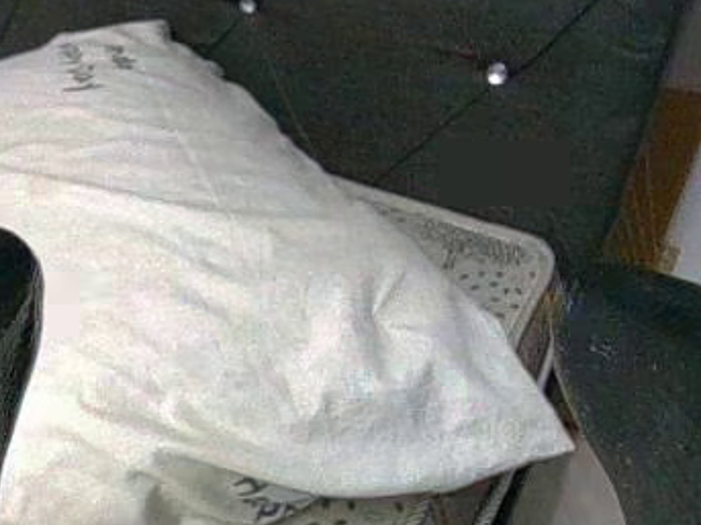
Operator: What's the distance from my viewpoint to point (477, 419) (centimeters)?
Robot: 50.1 cm
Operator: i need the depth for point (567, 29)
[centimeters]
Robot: 72.3 cm
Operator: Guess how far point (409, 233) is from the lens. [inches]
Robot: 32.3 in
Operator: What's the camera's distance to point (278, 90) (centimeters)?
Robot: 87.3 cm
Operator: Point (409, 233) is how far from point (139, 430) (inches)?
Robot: 17.2 in
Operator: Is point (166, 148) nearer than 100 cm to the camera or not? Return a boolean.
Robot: True
